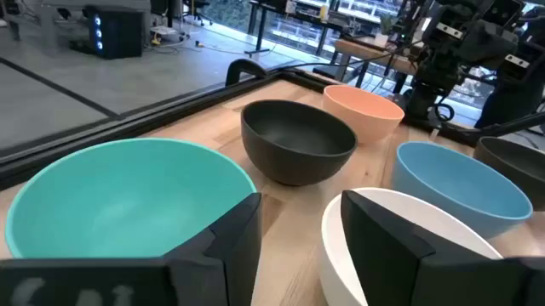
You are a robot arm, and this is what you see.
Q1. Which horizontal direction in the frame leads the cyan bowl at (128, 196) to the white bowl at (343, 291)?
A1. right

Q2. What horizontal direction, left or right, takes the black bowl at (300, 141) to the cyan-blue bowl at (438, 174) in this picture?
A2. right

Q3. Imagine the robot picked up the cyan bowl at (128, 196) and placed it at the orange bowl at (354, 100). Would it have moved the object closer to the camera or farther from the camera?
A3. farther

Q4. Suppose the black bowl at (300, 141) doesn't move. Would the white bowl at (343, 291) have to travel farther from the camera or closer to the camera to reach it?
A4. farther

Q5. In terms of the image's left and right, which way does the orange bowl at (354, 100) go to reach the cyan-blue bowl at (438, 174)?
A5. right

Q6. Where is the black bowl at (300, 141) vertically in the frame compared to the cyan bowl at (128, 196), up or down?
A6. up

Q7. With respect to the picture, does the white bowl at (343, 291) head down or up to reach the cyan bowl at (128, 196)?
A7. up

